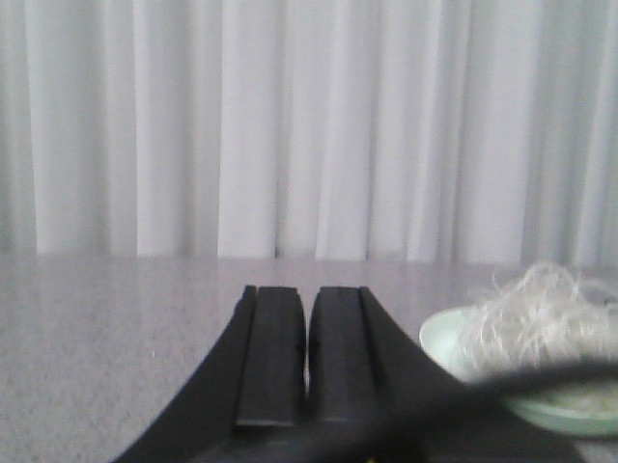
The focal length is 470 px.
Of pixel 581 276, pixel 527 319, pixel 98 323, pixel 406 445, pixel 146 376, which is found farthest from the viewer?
pixel 581 276

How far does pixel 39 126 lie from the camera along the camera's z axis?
70.2cm

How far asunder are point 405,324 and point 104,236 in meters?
0.52

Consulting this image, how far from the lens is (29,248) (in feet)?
2.47

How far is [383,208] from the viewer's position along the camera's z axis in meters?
0.76

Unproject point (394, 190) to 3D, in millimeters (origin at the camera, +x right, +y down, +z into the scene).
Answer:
(135, -31, 756)

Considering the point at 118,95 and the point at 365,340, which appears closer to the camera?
the point at 365,340

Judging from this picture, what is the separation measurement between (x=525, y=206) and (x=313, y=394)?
75.0cm

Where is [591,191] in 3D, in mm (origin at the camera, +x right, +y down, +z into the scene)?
(439, -29, 745)

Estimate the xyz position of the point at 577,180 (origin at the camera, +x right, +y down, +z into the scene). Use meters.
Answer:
(0.423, -0.046, 0.754)

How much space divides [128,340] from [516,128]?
24.04 inches

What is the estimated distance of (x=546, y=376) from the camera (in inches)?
4.60

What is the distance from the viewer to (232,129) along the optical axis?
28.10 inches

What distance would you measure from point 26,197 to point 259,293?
0.75 m

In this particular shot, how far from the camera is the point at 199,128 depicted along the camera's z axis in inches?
29.27

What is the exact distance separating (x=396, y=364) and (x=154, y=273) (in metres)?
0.63

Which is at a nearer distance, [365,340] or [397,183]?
[365,340]

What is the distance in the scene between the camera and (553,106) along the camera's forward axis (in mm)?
748

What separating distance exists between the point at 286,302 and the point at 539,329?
0.29m

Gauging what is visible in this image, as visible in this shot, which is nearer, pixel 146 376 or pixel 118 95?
pixel 146 376

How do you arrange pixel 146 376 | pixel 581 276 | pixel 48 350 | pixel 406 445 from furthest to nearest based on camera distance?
pixel 581 276 → pixel 48 350 → pixel 146 376 → pixel 406 445

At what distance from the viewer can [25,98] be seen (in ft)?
2.31

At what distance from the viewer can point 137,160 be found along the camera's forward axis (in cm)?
71.7
